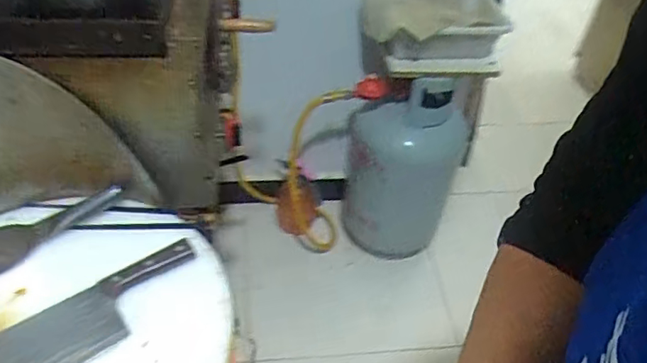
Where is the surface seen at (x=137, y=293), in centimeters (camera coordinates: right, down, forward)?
(-22.2, 13.4, 65.8)

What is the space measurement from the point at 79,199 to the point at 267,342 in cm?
92.5

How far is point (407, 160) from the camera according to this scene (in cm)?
164.3

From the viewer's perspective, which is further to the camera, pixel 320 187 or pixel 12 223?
pixel 320 187

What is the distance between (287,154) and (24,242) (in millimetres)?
1394

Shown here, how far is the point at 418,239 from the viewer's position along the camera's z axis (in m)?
1.874

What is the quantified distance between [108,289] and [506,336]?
0.466 meters

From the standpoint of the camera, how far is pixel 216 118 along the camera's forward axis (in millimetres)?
1071

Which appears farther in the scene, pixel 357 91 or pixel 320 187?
pixel 320 187

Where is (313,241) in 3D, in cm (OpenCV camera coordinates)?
(-3.4, 21.5, 198.3)

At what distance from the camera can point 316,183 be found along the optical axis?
6.384 feet

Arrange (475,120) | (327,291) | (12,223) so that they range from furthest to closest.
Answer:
(475,120)
(327,291)
(12,223)

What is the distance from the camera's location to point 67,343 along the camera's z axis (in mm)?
620

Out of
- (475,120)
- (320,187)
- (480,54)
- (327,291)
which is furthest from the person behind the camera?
(475,120)

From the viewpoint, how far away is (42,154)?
739 mm

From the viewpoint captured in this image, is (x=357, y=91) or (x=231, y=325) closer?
(x=231, y=325)

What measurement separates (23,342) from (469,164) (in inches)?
77.12

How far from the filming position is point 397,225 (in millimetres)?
1758

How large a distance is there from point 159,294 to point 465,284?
1576mm

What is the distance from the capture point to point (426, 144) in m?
1.638

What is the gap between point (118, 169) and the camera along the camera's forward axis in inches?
29.82

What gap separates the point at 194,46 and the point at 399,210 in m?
1.138

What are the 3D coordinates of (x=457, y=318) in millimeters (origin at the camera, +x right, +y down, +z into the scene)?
(481, 494, 1983)
